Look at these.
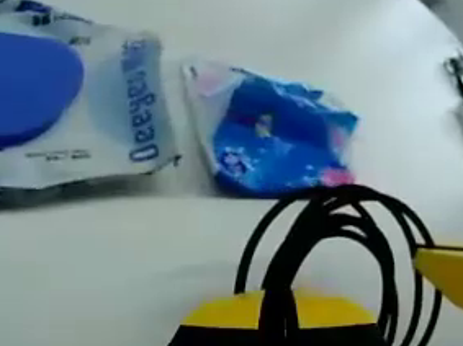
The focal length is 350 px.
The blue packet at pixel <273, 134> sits 24.7cm from the camera.
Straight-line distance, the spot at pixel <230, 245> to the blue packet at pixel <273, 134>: 9.0cm.
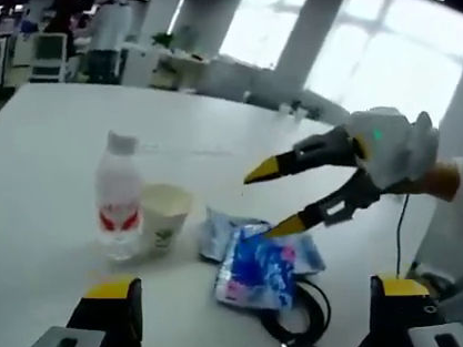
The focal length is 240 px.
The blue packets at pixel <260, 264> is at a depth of 30.5cm.
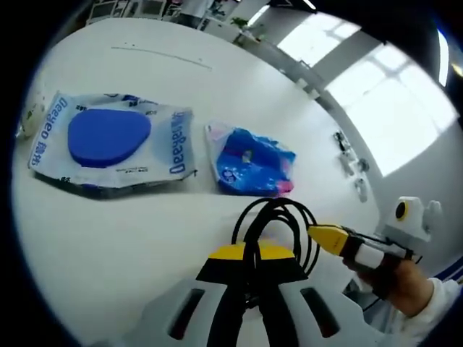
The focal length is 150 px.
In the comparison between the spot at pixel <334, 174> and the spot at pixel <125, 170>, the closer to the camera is the spot at pixel <125, 170>.
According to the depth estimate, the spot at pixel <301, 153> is 35.6cm from the camera.
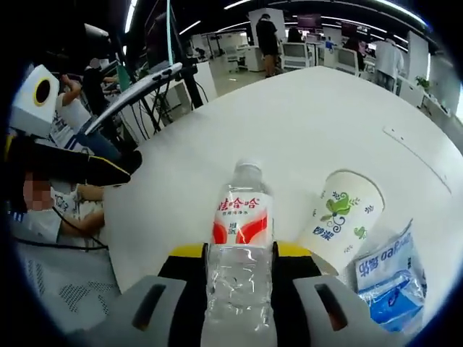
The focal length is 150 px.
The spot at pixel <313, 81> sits 45.0cm from the camera.
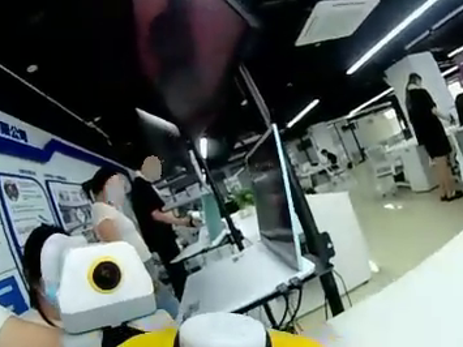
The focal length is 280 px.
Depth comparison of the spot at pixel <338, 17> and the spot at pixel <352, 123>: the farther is the spot at pixel <352, 123>.
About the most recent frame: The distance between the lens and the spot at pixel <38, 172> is 218.3cm.
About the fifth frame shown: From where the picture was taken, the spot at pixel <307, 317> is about 187.3cm away.
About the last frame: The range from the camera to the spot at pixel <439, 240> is 191.9cm.
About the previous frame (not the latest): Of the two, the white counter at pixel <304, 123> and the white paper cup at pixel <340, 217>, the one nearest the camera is the white paper cup.
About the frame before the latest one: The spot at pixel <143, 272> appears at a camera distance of 13.9cm.
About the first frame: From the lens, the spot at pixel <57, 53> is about 17.7cm away.
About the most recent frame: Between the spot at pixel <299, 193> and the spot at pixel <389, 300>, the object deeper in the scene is the spot at pixel <299, 193>.
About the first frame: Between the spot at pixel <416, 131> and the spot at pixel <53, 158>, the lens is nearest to the spot at pixel <53, 158>.
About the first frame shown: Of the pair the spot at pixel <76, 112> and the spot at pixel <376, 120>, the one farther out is the spot at pixel <376, 120>.
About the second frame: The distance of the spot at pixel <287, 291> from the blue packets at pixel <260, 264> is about 5.5cm.
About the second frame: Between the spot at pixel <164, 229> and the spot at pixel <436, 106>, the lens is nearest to the spot at pixel <164, 229>.
